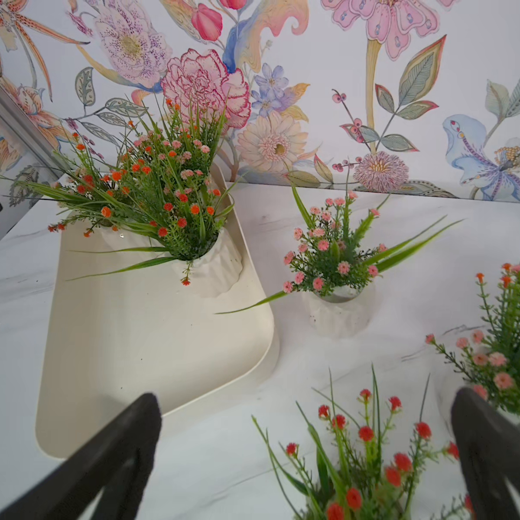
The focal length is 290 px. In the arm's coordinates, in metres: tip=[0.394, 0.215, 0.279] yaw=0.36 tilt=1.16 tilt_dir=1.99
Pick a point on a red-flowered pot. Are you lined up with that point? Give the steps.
Red-flowered pot: at (359, 472)
Spot straight below the gripper: (333, 477)
Error right in the picture ≈ 0.021 m
Error up in the picture ≈ -0.006 m
Picture right, in the arm's axes = (cos(yaw), sin(yaw)) = (cos(0.36), sin(0.36)) = (0.936, 0.352)
Picture up, in the arm's axes = (-sin(yaw), cos(yaw)) = (-0.352, 0.936)
Move = error right * picture right + error up * picture up = 0.021 * (0.936, 0.352) + (-0.006) * (-0.352, 0.936) = (0.022, 0.002) m
Target = tip + move = (0.394, 0.215) + (0.022, 0.002) = (0.416, 0.217) m
Distance to move = sqrt(0.022^2 + 0.002^2) = 0.022 m
Lined up (within 0.02 m)? 0.022 >= 0.02, so no
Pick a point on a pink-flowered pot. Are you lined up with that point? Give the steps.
Pink-flowered pot: at (338, 310)
Spot straight below the gripper: (333, 477)
Error right in the picture ≈ 0.016 m
Error up in the picture ≈ 0.133 m
Picture right, in the arm's axes = (cos(yaw), sin(yaw)) = (cos(0.36), sin(0.36)) = (0.936, 0.352)
Picture up, in the arm's axes = (-sin(yaw), cos(yaw)) = (-0.352, 0.936)
Move = error right * picture right + error up * picture up = 0.016 * (0.936, 0.352) + 0.133 * (-0.352, 0.936) = (-0.032, 0.130) m
Target = tip + move = (0.394, 0.215) + (-0.032, 0.130) = (0.362, 0.345) m
Distance to move = sqrt((-0.032)^2 + 0.130^2) = 0.134 m
Lined up (within 0.02 m)? 0.134 >= 0.02, so no
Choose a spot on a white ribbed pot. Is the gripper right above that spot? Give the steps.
White ribbed pot: at (212, 274)
Spot straight below the gripper: (333, 477)
Error right in the picture ≈ -0.145 m
Error up in the picture ≈ 0.198 m
Picture right, in the arm's axes = (cos(yaw), sin(yaw)) = (cos(0.36), sin(0.36)) = (0.936, 0.352)
Picture up, in the arm's axes = (-sin(yaw), cos(yaw)) = (-0.352, 0.936)
Move = error right * picture right + error up * picture up = -0.145 * (0.936, 0.352) + 0.198 * (-0.352, 0.936) = (-0.205, 0.134) m
Target = tip + move = (0.394, 0.215) + (-0.205, 0.134) = (0.189, 0.349) m
Distance to move = sqrt((-0.205)^2 + 0.134^2) = 0.245 m
Lined up (within 0.02 m)? 0.245 >= 0.02, so no
